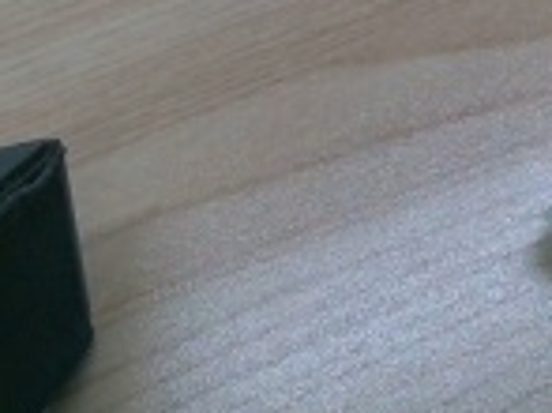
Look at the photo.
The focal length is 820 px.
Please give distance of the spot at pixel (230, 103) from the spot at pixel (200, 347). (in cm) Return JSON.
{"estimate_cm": 3.2}

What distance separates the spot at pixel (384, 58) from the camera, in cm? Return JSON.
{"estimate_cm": 11.0}

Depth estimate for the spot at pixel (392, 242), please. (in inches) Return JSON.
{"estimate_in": 3.9}

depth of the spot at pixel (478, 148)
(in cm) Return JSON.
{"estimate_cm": 10.3}

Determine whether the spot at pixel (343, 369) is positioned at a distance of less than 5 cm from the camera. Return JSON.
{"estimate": false}

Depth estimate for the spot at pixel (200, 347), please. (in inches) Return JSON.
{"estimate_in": 3.9}

